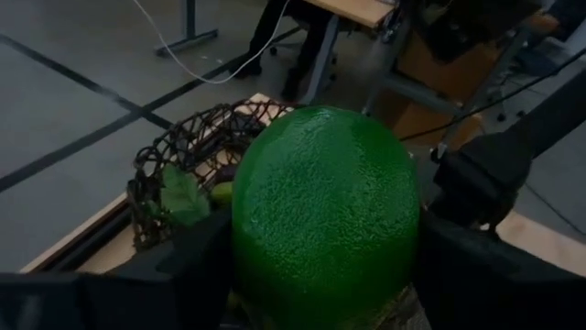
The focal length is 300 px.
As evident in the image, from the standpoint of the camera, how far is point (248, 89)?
2.15 meters

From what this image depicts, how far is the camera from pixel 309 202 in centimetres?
7.9

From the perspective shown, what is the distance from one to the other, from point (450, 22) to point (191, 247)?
0.19 meters

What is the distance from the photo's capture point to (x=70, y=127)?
149.3 centimetres

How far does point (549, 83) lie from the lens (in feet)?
12.57

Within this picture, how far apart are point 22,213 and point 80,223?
0.698 ft

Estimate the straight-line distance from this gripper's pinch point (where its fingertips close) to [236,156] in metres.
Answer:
0.37

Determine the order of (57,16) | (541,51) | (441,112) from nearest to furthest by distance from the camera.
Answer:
1. (441,112)
2. (57,16)
3. (541,51)

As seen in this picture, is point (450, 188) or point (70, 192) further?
point (70, 192)

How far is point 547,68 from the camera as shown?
272.2 centimetres

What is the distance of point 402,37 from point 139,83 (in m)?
1.66

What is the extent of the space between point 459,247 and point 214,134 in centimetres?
43.2

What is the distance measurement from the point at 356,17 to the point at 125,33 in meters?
1.84

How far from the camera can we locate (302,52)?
2.25 m

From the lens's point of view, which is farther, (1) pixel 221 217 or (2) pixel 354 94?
(2) pixel 354 94

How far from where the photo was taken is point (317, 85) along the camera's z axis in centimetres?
211.8

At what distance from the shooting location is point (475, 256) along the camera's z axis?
67mm

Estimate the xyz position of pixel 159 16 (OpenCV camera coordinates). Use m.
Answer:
(-1.210, -1.357, 2.630)

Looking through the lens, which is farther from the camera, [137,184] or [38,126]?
[38,126]

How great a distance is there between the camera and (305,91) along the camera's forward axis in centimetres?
228.7

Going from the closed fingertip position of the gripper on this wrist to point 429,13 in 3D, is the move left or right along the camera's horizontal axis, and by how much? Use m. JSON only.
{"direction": "right", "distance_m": 0.071}

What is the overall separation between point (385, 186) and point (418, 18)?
0.15 metres

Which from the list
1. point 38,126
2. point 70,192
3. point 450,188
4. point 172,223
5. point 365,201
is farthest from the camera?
point 38,126

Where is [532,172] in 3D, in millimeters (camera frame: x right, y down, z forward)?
(1867, 39, 2306)

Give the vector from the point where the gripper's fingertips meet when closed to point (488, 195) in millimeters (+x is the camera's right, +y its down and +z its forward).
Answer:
(209, 13, 223)

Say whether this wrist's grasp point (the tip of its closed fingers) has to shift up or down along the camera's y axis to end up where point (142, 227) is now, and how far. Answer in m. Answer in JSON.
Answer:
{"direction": "down", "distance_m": 0.031}

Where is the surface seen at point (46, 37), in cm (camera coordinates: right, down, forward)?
(-169.5, -89.0, 200.0)
